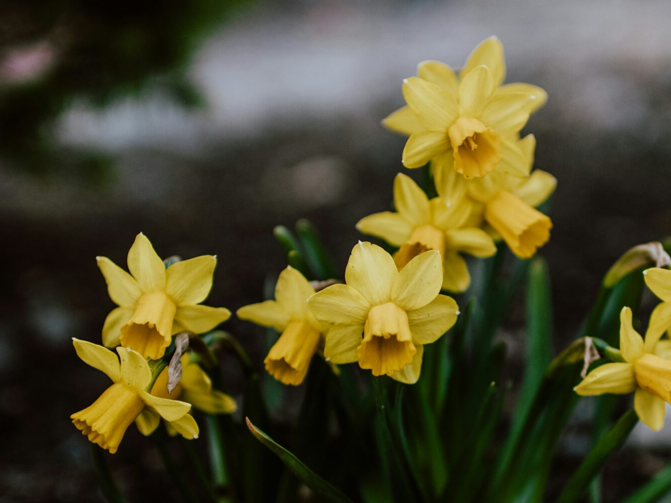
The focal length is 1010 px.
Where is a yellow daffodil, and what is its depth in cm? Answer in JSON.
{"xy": [466, 113], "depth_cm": 30.3}
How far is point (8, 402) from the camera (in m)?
0.612
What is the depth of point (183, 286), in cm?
31.4
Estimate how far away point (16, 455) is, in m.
0.566
